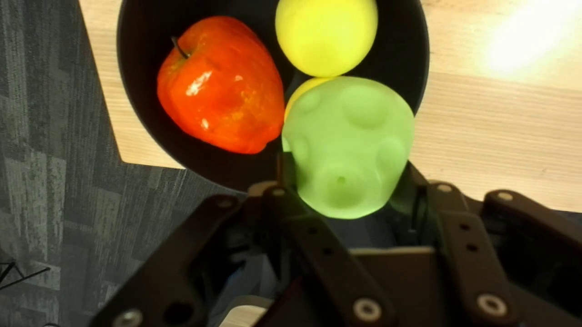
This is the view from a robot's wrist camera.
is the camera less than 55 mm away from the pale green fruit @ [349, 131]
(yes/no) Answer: No
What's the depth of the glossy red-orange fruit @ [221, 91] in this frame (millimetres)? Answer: About 182 mm
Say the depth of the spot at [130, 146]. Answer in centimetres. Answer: About 29.5 cm
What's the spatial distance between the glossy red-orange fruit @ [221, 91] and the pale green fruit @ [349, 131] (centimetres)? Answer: About 8.1 cm
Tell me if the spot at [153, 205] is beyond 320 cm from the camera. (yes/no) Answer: No
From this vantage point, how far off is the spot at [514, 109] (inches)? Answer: About 9.7 in
